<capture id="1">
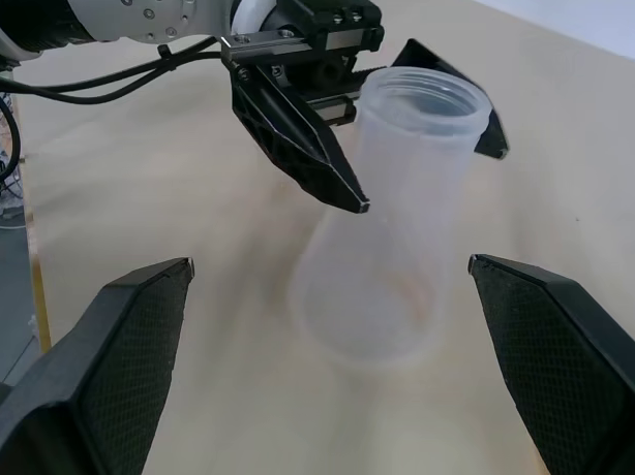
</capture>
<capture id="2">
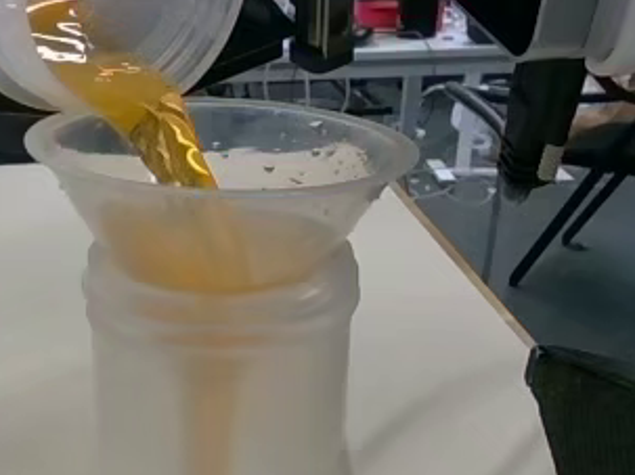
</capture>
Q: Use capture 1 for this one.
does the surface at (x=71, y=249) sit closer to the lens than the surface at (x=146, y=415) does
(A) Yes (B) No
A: (B) No
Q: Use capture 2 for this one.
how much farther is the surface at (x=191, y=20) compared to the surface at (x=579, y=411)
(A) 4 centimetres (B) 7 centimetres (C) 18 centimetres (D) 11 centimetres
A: (A) 4 centimetres
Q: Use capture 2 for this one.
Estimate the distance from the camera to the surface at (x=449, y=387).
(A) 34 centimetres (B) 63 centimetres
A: (A) 34 centimetres
